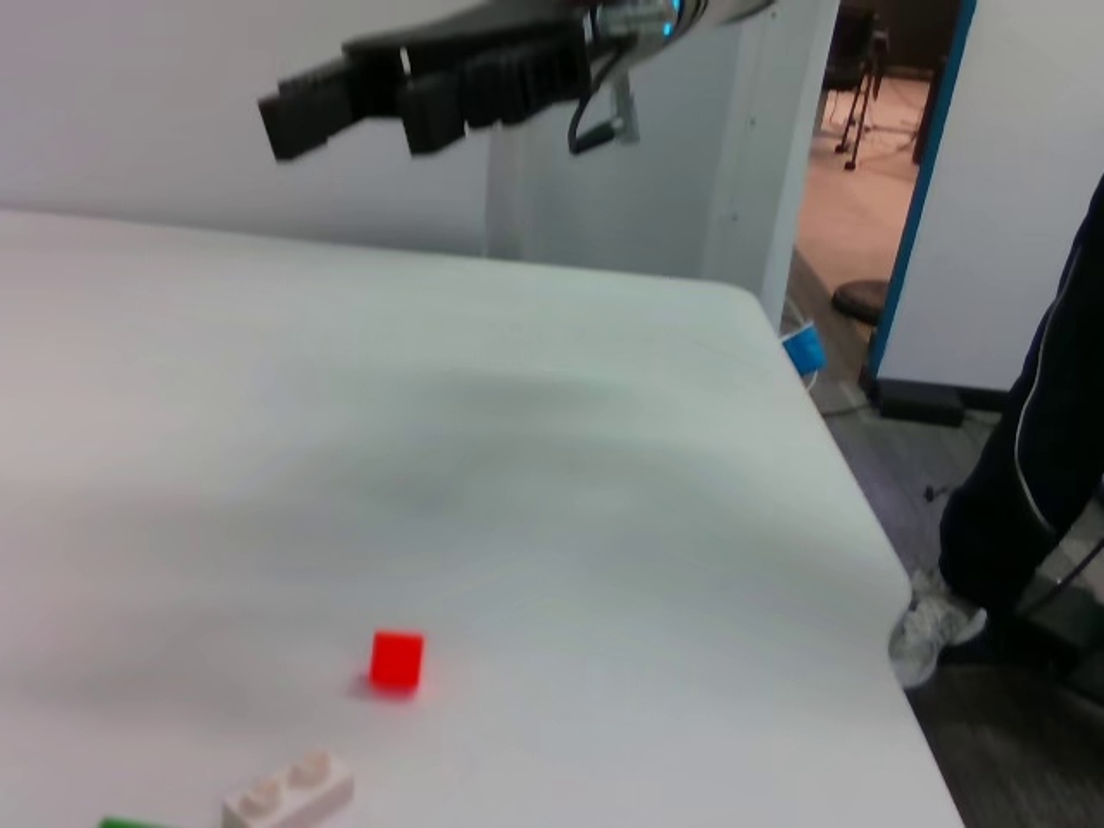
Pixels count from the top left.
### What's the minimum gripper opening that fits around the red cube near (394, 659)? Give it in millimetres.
about 17 mm

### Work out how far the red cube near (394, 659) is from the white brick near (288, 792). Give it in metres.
about 0.061 m

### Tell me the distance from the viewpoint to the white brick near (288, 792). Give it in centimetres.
about 28.1 cm

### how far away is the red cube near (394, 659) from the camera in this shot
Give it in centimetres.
about 33.4 cm

